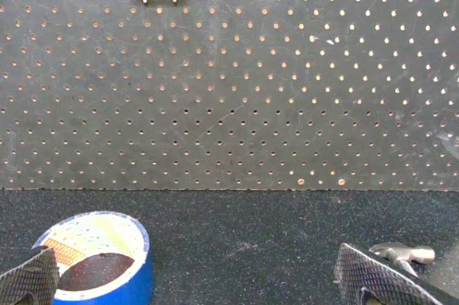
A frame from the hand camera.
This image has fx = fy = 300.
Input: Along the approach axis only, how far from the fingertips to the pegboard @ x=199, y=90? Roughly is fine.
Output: 0.25 m
